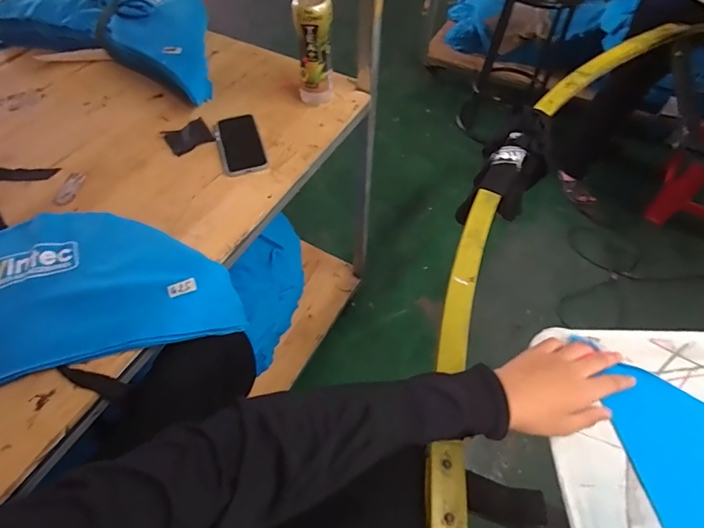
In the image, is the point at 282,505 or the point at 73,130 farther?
the point at 73,130

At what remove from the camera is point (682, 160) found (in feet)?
5.073

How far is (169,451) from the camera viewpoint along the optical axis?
303mm

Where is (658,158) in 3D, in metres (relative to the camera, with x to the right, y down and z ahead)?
(1.144, -0.402, 1.605)

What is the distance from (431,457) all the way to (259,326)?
0.535 metres

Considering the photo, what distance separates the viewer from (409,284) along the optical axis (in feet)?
4.956

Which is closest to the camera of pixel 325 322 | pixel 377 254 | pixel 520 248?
pixel 325 322

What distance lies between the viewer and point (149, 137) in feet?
2.451

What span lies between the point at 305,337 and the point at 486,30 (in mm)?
1805

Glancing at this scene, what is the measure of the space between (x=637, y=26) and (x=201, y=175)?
134.7cm

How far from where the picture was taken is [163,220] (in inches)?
25.04

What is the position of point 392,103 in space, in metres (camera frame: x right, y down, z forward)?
(0.208, -0.832, 2.137)

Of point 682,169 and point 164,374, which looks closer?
point 164,374

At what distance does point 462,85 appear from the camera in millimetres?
2040

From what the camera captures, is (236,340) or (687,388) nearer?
(687,388)

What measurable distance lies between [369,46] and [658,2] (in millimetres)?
981

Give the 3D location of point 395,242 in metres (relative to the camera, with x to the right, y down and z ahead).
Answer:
(0.166, -0.091, 1.660)

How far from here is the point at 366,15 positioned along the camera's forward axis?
70.3 cm

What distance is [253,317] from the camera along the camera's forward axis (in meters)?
0.962

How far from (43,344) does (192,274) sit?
186 millimetres

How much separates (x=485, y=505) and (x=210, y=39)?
103.5 centimetres

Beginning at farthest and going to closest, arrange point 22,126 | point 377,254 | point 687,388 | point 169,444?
point 377,254
point 22,126
point 687,388
point 169,444

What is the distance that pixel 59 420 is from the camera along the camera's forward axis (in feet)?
1.540
